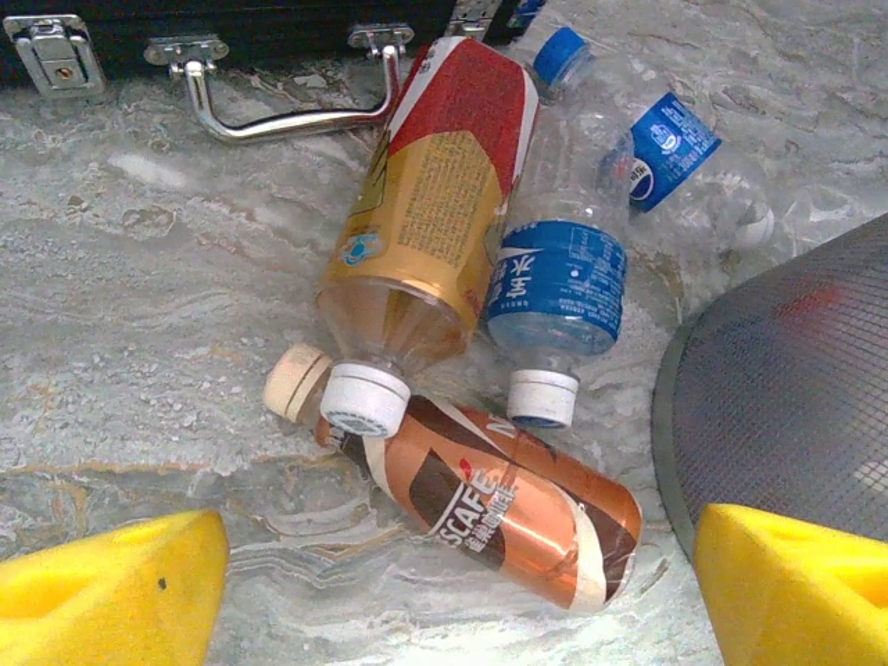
Horizontally speaking, is the blue cap at pixel (565, 42) between the amber yellow-labelled bottle at pixel (405, 280) and the right edge of the image?
Yes
Would the brown Nescafe bottle at pixel (491, 491) lead if the blue cap at pixel (565, 42) and the brown Nescafe bottle at pixel (491, 491) got reeled in toward the camera together?
Yes
To push the blue cap at pixel (565, 42) toward the amber yellow-labelled bottle at pixel (405, 280), should I put my hand on the right or left side of the blue cap at pixel (565, 42), as seen from the camera?
Right
